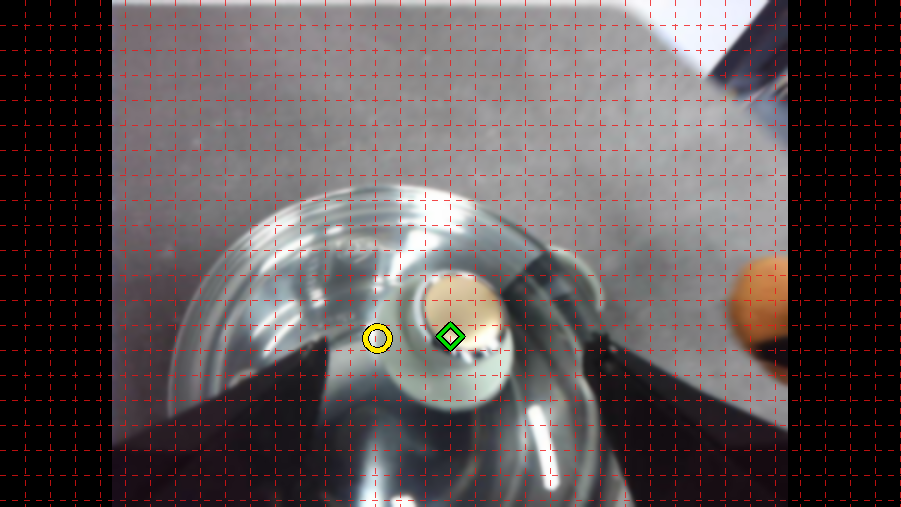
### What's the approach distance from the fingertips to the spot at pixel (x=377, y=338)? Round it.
Around 0.09 m.

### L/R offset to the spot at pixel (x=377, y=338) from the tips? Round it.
0.04 m left.

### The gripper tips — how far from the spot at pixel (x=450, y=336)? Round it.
Around 0.08 m.

